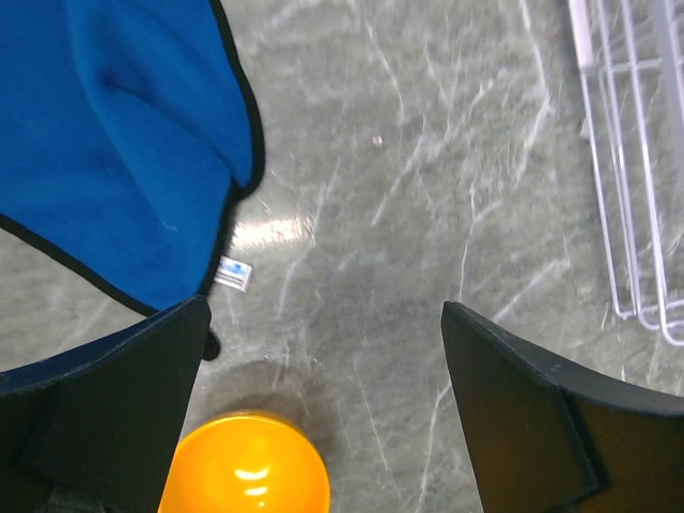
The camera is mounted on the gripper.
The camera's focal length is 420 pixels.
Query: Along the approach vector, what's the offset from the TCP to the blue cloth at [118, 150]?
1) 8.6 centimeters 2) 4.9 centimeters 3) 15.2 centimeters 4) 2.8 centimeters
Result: 3)
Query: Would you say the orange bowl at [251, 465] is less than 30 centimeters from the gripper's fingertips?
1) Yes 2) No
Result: 1)
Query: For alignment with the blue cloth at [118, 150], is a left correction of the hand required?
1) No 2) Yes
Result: 2)
